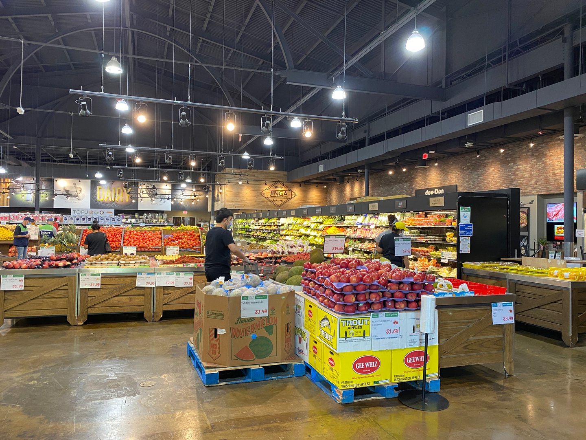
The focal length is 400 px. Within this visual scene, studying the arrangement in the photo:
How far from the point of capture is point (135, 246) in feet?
31.8

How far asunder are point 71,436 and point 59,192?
941 inches

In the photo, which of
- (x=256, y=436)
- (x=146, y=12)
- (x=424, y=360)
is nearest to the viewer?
(x=256, y=436)

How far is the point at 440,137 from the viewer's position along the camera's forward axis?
35.4ft

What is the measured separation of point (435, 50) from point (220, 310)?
10267 mm

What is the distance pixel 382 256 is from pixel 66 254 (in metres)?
4.98

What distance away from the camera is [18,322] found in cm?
602

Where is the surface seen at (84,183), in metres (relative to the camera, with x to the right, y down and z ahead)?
(-12.33, -2.18, 23.72)

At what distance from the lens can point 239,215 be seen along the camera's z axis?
21.9 m

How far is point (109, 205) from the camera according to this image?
24.4 metres

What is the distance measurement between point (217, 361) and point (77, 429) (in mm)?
1219

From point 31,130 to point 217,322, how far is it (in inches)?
865

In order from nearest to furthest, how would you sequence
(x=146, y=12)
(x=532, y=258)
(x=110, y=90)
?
(x=532, y=258)
(x=146, y=12)
(x=110, y=90)

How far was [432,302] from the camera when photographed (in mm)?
3229

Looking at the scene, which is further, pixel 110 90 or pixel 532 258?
pixel 110 90

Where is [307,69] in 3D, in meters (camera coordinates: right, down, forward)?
(0.51, -5.14, 13.73)

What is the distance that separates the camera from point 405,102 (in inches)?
520

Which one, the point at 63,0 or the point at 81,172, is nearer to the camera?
the point at 63,0

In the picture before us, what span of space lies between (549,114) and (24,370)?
10.5 m

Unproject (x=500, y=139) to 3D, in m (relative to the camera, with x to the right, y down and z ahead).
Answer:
(5.48, -2.13, 10.59)

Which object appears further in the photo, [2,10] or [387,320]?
[2,10]

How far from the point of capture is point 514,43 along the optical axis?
9.00 metres

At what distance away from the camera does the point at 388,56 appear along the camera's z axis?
1236 centimetres
